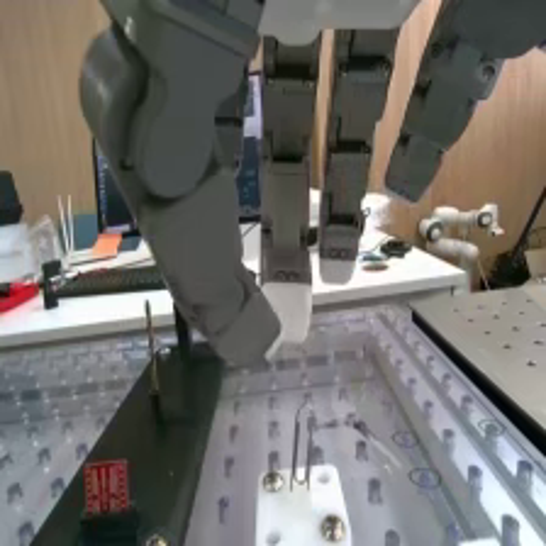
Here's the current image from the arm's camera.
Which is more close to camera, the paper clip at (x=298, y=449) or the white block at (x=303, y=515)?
Going with the white block.
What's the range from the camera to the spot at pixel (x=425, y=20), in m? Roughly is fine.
2.35 meters from the camera.
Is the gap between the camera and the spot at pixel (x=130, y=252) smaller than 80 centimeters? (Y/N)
N
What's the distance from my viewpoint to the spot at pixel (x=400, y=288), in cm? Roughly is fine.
Estimated at 65 centimeters.
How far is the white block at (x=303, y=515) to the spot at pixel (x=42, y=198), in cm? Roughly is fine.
About 308 centimeters.
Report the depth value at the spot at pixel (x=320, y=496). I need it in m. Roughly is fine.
Roughly 0.15 meters.
